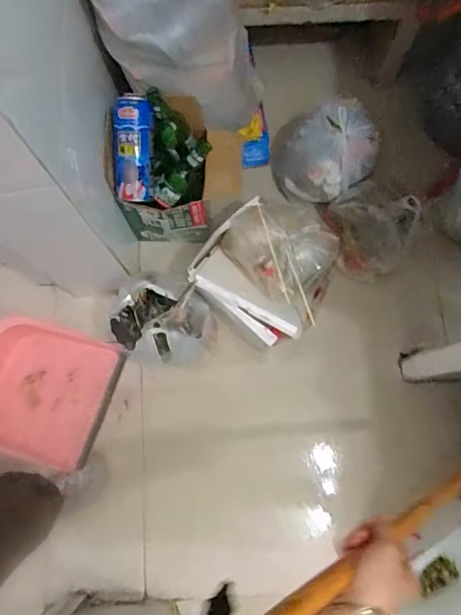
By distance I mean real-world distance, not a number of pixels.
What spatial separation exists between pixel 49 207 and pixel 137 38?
1.199ft

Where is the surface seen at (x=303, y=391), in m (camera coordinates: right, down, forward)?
(0.187, 0.217, 1.210)

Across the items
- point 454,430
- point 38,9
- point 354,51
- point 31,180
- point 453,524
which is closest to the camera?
point 31,180

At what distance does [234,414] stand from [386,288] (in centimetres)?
50.2

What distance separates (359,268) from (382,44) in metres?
0.579

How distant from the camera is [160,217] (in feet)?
3.549

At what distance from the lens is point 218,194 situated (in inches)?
48.40

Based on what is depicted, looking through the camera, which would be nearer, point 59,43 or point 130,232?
point 59,43

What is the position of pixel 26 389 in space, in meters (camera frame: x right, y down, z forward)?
(-0.403, 0.163, 0.931)

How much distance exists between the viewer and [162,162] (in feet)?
3.283

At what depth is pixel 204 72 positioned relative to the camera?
95.7cm

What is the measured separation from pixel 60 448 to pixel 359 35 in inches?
47.73

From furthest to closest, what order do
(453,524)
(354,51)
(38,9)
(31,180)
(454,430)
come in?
(354,51), (454,430), (453,524), (38,9), (31,180)

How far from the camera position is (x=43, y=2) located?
2.737 feet

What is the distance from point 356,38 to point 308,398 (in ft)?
3.086

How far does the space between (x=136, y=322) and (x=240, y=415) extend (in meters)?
0.359

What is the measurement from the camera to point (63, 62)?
92.5cm

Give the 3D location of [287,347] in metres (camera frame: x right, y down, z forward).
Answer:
(0.147, 0.104, 1.220)

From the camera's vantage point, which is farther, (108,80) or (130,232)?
(130,232)

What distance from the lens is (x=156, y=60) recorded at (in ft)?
2.977

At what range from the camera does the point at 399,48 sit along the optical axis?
117.3cm

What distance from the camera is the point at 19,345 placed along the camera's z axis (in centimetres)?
93.2

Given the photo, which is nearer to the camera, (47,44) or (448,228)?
(47,44)
